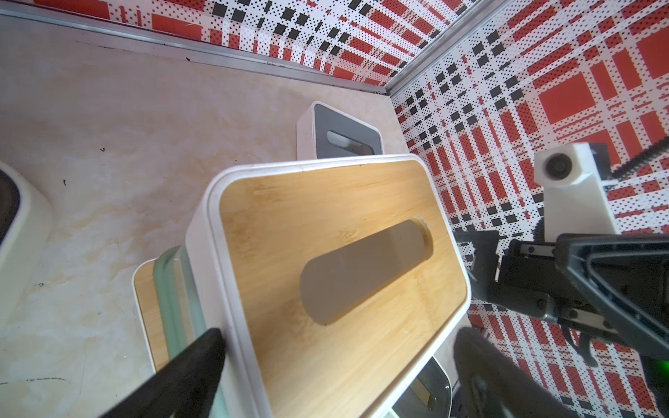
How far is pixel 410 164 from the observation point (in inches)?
7.33

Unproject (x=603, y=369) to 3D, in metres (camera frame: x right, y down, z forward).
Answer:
(0.599, 0.335, 0.516)

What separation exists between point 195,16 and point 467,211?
2.376ft

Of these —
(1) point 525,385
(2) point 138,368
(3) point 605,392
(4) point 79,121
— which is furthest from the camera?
(3) point 605,392

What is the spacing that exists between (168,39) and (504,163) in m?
0.718

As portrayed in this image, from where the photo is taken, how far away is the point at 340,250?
12.4 cm

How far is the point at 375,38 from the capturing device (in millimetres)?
544

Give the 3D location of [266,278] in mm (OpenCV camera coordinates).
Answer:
(-27, 26, 96)

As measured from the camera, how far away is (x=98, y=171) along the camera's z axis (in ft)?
0.887

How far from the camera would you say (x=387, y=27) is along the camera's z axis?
52.4cm

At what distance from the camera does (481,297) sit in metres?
0.232

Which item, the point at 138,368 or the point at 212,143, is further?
the point at 212,143

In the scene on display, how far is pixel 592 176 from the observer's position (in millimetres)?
188

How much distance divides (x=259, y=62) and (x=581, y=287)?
20.68 inches

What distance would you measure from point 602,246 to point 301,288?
16.1 centimetres

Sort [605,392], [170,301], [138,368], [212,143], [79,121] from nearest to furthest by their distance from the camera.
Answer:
[170,301]
[138,368]
[79,121]
[212,143]
[605,392]

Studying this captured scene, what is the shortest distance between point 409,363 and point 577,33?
0.670 metres

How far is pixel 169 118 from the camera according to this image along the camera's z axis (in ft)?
1.077

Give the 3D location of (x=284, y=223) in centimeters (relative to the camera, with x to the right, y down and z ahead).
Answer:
(-2.2, 0.6, 10.8)

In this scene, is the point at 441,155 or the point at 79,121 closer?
the point at 79,121

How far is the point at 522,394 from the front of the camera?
0.063 m

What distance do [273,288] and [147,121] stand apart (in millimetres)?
334

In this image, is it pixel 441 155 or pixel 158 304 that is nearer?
pixel 158 304
